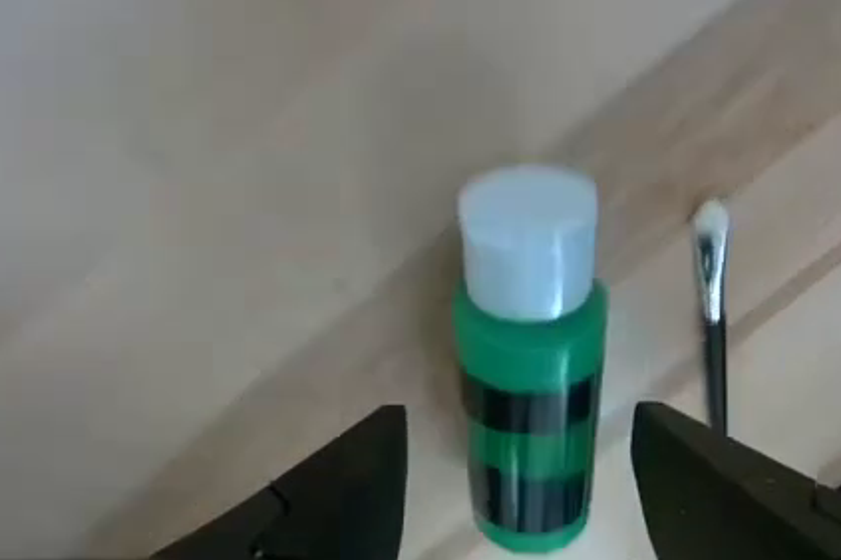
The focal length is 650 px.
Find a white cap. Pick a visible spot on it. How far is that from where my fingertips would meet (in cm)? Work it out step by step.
Where the fingertips would meet: pixel (531, 436), depth ≈ 11.0 cm
White cap: pixel (527, 235), depth ≈ 11.4 cm
Ahead = object depth - fingertip depth = 11.4 - 11.0 = 0.4 cm
Right of the fingertips ≈ 0.0 cm
Down from the fingertips ≈ -3.5 cm
Total distance = √(ahead² + right² + down²) = √(0.4² + 0.0² + (-3.5)²) = 3.5 cm
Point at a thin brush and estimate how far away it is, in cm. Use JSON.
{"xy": [710, 328], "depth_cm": 18.8}
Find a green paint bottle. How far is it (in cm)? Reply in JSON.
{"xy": [527, 408], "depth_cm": 12.9}
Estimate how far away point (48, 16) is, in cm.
9.5
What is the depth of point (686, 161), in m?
0.15
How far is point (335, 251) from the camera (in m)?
0.13
